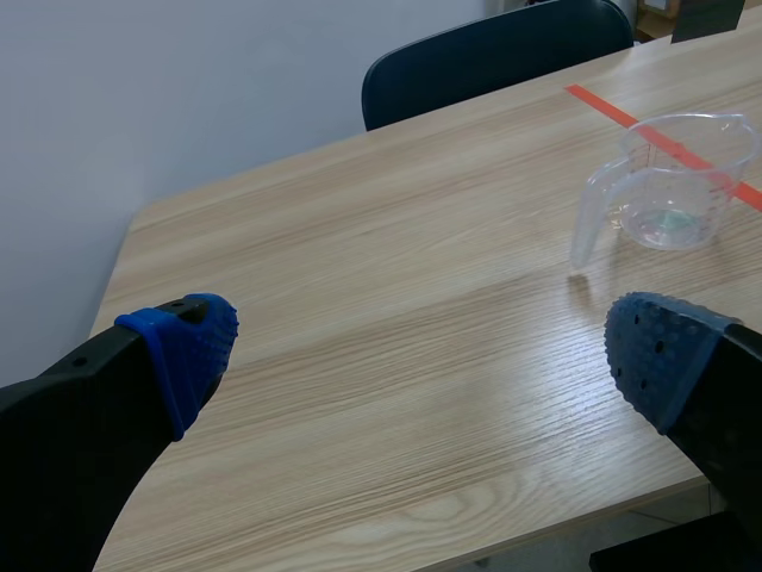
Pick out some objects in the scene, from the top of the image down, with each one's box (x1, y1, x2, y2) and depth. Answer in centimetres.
black chair: [362, 0, 633, 130], 73.0 cm
clear plastic measuring cup: [570, 114, 762, 268], 34.6 cm

